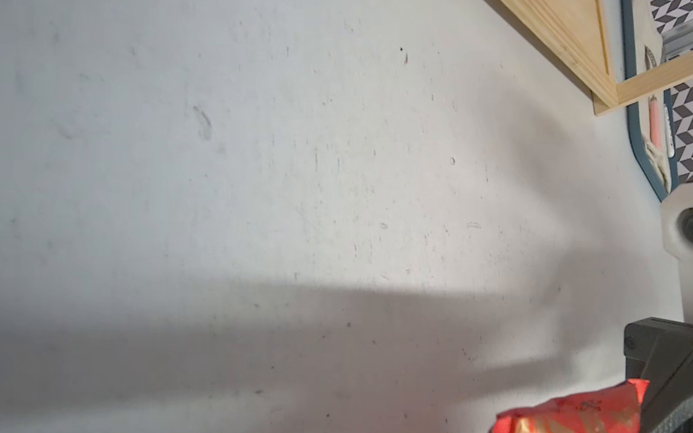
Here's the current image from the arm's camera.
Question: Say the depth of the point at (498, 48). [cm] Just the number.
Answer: 26.0

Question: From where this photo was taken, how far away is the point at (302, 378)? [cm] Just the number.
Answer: 13.3

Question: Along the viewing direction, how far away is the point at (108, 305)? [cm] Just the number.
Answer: 11.2

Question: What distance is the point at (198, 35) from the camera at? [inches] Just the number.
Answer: 5.6

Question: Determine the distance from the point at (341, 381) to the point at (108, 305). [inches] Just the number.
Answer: 2.6

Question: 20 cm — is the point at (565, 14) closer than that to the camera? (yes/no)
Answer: No

